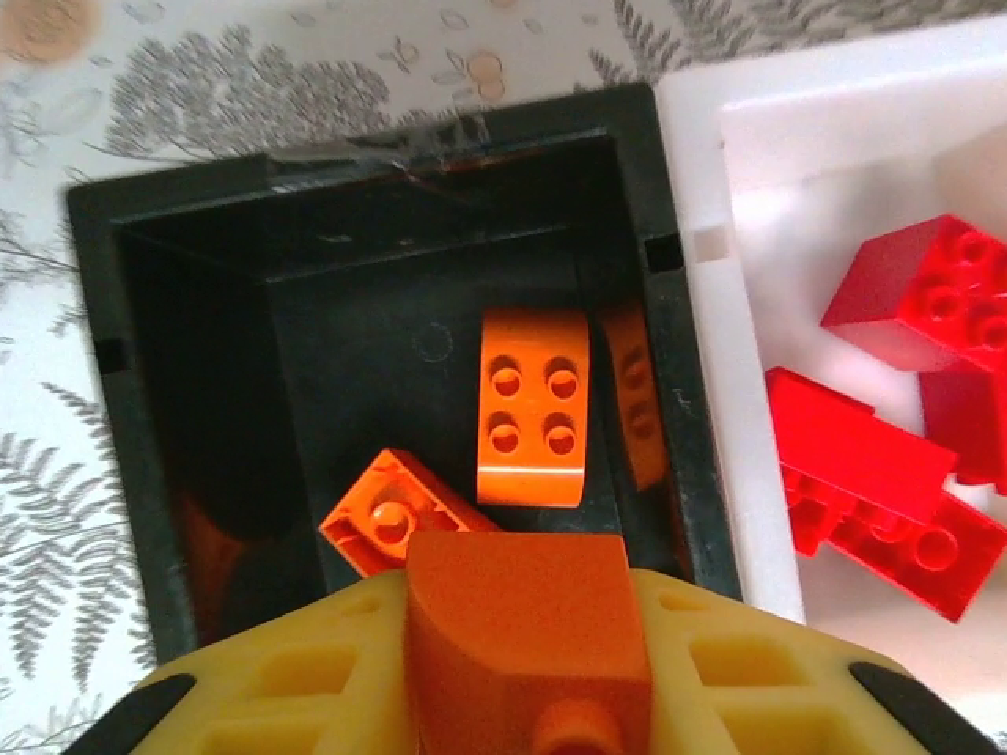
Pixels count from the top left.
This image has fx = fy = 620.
How far away from the viewer does the smooth-sided orange brick at column 537, row 353 sit? Use inches.
7.0 inches

What does the smooth-sided orange brick at column 537, row 353 measure lengthwise? Use inches.
2.3 inches

How wide should I open the fingers to get around the smooth-sided orange brick at column 537, row 353? Use inches.
1.2 inches

